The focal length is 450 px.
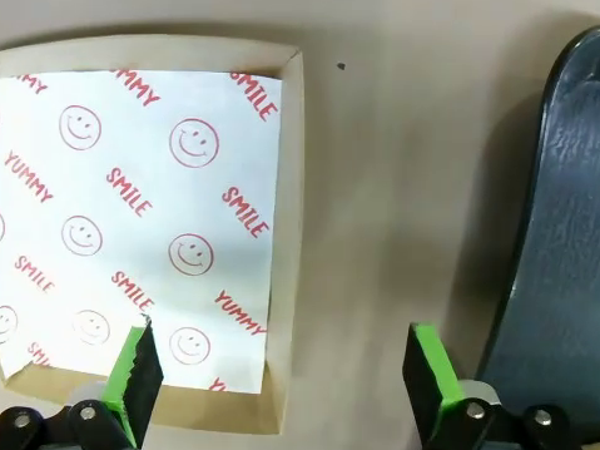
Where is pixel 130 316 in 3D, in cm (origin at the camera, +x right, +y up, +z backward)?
(-7.1, -3.9, -18.0)

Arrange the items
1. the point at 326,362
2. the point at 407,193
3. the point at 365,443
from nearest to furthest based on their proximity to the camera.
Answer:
the point at 407,193, the point at 326,362, the point at 365,443

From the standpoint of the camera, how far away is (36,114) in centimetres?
14.7

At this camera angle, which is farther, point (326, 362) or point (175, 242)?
point (326, 362)

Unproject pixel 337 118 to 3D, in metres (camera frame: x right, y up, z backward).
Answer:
(0.013, 0.036, -0.153)

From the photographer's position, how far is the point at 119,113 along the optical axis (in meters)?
0.148

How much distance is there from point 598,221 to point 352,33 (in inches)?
4.85

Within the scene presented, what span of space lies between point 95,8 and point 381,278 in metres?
0.149

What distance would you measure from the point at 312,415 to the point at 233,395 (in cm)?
4.4

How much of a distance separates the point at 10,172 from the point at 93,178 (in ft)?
0.124

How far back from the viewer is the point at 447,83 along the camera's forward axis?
0.147m

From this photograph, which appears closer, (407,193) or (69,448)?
(69,448)

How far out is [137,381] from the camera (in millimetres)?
119

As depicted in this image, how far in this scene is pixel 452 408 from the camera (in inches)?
4.11

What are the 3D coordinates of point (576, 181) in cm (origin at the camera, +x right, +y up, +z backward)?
(10.7, 1.6, -15.3)

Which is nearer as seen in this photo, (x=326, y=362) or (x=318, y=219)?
(x=318, y=219)

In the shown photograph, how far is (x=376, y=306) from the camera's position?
0.181 metres

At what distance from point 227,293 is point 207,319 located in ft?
0.049

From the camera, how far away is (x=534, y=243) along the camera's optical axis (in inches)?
6.43

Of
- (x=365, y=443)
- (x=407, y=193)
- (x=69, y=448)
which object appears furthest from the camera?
(x=365, y=443)

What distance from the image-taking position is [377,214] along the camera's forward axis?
0.166m

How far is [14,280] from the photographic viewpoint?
0.167 metres

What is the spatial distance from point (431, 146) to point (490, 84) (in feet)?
0.103
